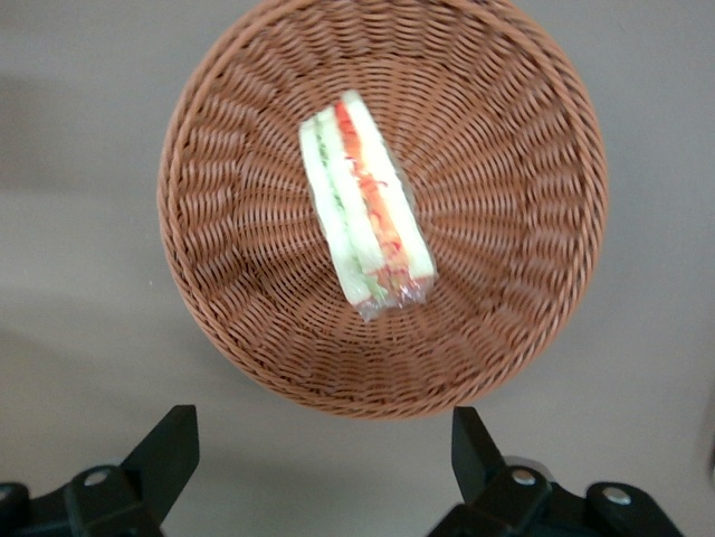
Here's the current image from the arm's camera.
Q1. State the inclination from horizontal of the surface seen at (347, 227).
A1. 48°

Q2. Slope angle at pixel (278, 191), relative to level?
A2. 11°

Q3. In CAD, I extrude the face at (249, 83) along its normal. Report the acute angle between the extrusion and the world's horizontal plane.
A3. 26°

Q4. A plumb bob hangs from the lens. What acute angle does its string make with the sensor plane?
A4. 79°

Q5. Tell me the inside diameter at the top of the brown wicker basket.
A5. 273 millimetres

